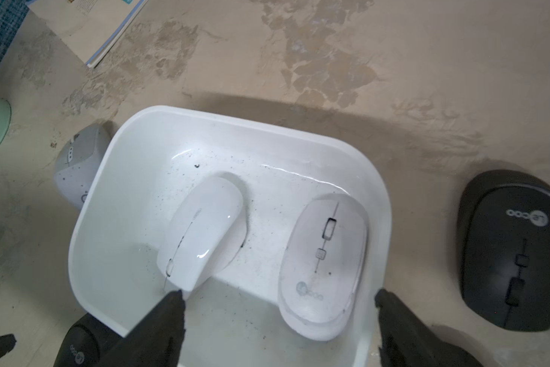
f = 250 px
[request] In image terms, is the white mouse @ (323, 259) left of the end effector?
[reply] No.
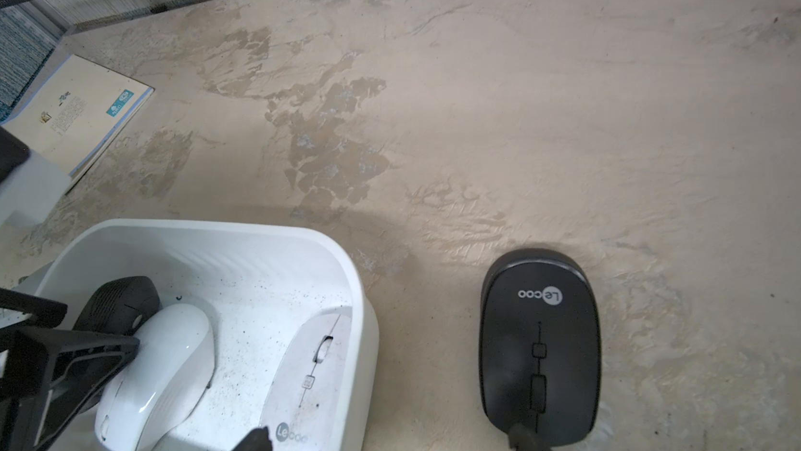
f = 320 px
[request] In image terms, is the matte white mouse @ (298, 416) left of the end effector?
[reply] Yes.
